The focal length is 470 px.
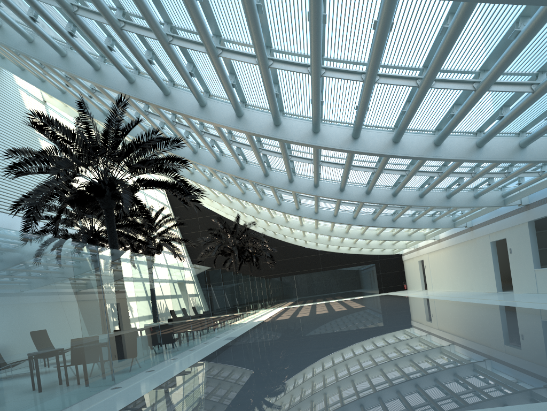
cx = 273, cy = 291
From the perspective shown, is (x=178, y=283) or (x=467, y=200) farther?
(x=467, y=200)

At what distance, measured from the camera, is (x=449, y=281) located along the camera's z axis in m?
28.0

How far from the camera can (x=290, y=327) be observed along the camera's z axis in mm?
17580

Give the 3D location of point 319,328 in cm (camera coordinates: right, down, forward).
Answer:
(150, 119, 1525)

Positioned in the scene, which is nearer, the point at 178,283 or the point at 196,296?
the point at 178,283

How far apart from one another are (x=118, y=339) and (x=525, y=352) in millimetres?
7150

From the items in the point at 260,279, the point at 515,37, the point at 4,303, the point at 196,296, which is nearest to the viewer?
the point at 4,303

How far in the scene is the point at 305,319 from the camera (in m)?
21.1

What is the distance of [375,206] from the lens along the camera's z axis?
20.2m

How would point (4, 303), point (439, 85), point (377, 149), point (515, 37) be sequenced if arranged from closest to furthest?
point (4, 303)
point (515, 37)
point (439, 85)
point (377, 149)

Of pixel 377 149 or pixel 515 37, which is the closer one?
pixel 515 37

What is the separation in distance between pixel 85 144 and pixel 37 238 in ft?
19.0

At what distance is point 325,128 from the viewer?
11173 millimetres

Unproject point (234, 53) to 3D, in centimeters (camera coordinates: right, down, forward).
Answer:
(-71, -431, 842)

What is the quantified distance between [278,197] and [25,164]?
12526 mm

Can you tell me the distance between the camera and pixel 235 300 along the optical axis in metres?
22.6

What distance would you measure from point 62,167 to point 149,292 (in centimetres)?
337

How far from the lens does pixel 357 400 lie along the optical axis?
536 centimetres

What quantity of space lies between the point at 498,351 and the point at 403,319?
744 centimetres

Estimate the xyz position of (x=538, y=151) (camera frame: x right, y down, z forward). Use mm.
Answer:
(6094, -3232, 10723)

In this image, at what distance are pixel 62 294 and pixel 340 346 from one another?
5.68 meters

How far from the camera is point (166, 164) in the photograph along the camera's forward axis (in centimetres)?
1352

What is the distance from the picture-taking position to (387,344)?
952 centimetres
